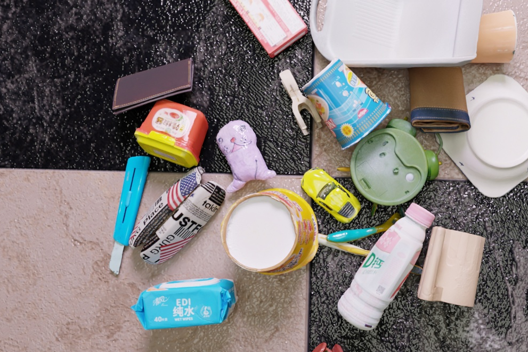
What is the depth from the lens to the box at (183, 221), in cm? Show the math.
Opposite edges: (212, 181), (141, 257)
Real size parallel to the image plane ≈ 16.1 cm
Size in pixels = √((212 - 141)² + (257 - 181)²) = 104 px
Focal length ≈ 490 px
Depth = focal length · real size / size in pixels = 490 · 16.1 / 104 = 75.9 cm
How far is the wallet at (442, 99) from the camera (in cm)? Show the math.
Opposite edges: (438, 67), (438, 132)
Real size parallel to the image plane ≈ 10.0 cm
Size in pixels = 132 - 67 = 65 px
Depth = focal length · real size / size in pixels = 490 · 10.0 / 65 = 75.4 cm
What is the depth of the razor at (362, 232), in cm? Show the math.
Opposite edges: (326, 240), (403, 216)
Real size parallel to the image plane ≈ 12.6 cm
Size in pixels = √((403 - 326)² + (240 - 216)²) = 81 px
Depth = focal length · real size / size in pixels = 490 · 12.6 / 81 = 76.2 cm
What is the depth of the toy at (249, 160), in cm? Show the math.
Opposite edges: (230, 121), (252, 180)
Real size parallel to the image plane ≈ 9.8 cm
Size in pixels = √((252 - 230)² + (180 - 121)²) = 63 px
Depth = focal length · real size / size in pixels = 490 · 9.8 / 63 = 76.2 cm
